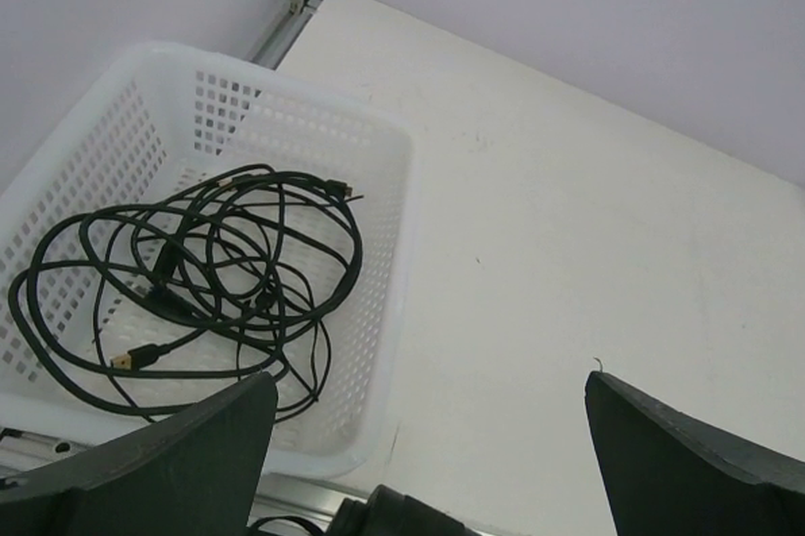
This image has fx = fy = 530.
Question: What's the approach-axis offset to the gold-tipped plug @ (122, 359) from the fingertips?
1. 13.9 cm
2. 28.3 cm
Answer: 1. 13.9 cm

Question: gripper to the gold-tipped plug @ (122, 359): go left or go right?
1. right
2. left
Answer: 2. left

